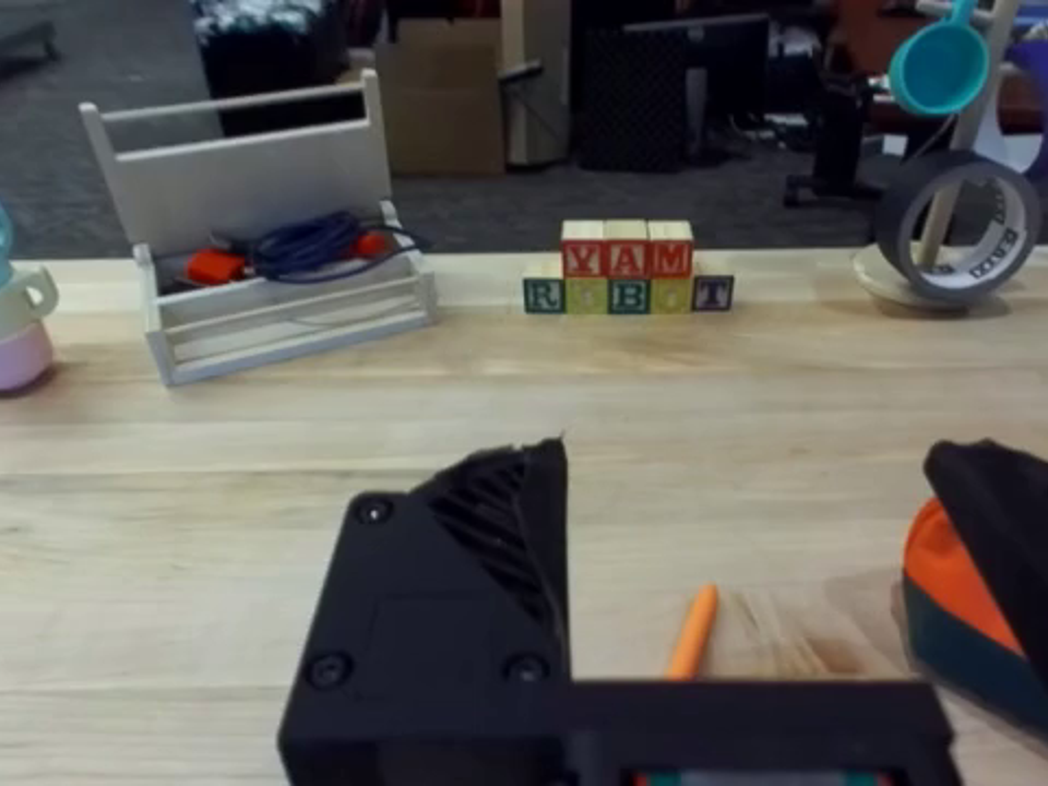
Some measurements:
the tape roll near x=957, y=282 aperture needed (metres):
0.101
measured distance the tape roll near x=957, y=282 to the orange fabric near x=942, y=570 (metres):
0.298
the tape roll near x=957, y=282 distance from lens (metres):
0.559
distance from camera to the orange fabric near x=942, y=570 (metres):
0.332
